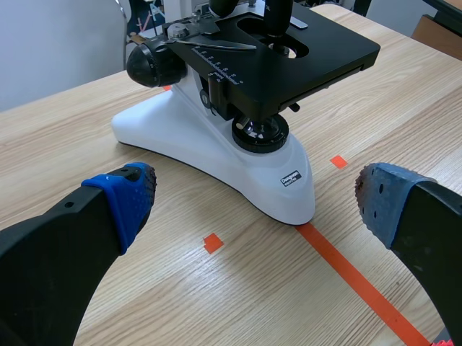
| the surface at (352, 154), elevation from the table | 0 millimeters. |
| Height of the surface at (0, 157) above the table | 0 millimeters. |
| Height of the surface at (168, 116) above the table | 58 millimeters. |
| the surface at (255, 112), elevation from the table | 172 millimeters. |
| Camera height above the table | 299 millimeters. |
